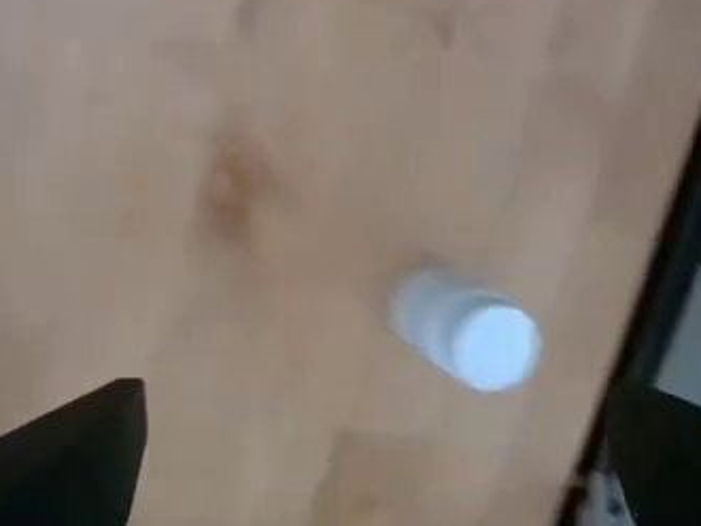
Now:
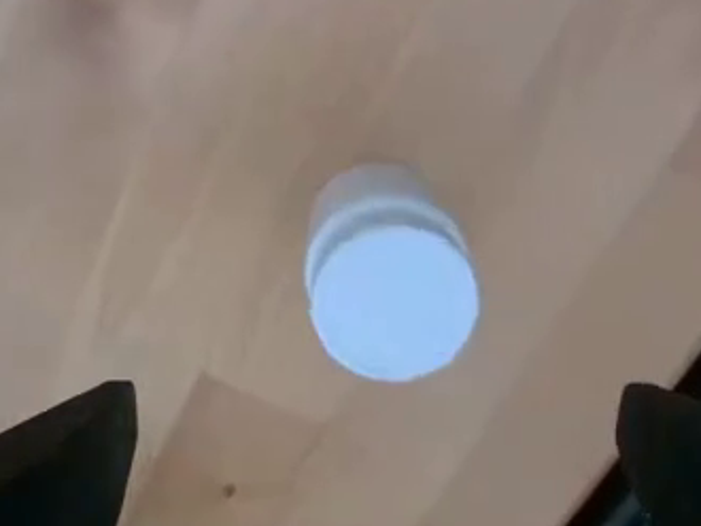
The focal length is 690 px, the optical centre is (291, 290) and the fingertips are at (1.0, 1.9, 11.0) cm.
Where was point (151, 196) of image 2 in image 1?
[287, 326]
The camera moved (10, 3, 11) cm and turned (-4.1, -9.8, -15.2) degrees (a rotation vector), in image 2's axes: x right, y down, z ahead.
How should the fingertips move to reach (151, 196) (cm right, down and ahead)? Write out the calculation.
Same point in image 1: (287, 326)
Lens distortion: small
With the camera's turn undone = (287, 326) rotated by (4.1, 9.8, 15.2) degrees = (402, 291)
Parallax in x = 402 - 151 = 251 px
Pixels from centre = 402 - 291 = 111 px
Depth = (focal length × move right - pixels from centre × move ahead) / parallax = (690 × 10 - 111 × 11) / 251 = (6900 - 1221) / 251 = 5679 / 251 = 22.6 cm
Right of the camera = (x - centre x) × depth / focal length = (151 - 291) × 22.6 / 690 = -4.6 cm
Down from the camera = (y - centre y) × depth / focal length = (196 - 290) × 22.6 / 690 = -3.1 cm
From the fingertips = (right, down, depth) - fingertips = (-4.6, -3.1, 22.6) - (1.0, 1.9, 11.0) = (-5.6, -5.0, 11.6) cm
Between the fingers? no
